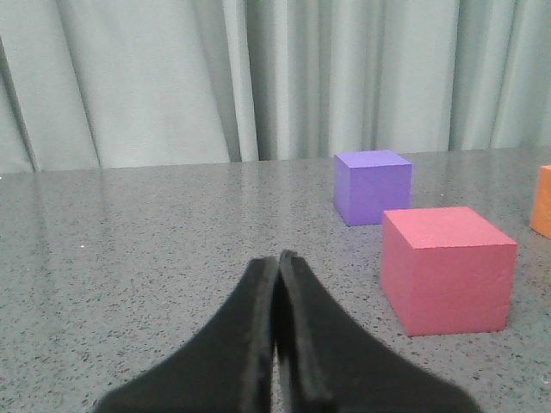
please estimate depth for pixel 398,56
approximately 25.6 inches
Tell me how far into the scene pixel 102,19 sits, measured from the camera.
approximately 23.2 inches
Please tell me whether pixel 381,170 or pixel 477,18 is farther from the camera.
pixel 477,18
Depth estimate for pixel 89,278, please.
approximately 13.2 inches
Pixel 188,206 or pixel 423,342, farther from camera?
pixel 188,206
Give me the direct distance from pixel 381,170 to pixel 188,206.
approximately 8.6 inches
